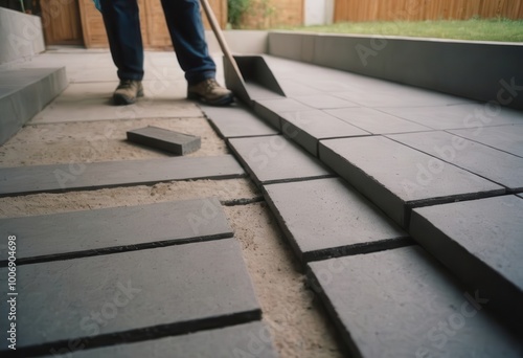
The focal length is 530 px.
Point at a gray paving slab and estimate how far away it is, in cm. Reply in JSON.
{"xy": [401, 174], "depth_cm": 152.9}
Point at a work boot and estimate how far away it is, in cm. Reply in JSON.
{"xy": [210, 93], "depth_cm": 278.8}
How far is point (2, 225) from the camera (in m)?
1.431
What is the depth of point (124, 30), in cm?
273.7
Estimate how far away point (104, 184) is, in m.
1.674
